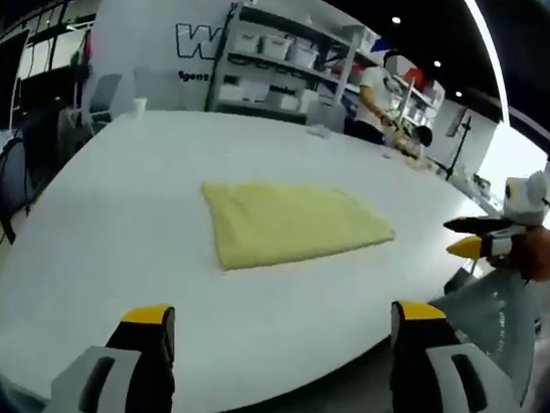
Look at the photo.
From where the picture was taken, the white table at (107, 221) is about 25.5cm away.
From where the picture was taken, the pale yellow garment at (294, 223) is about 36.7cm away.
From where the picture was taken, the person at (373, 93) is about 137.8cm away.
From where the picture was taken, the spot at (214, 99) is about 196.6cm away.
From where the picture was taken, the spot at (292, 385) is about 14.9cm away.
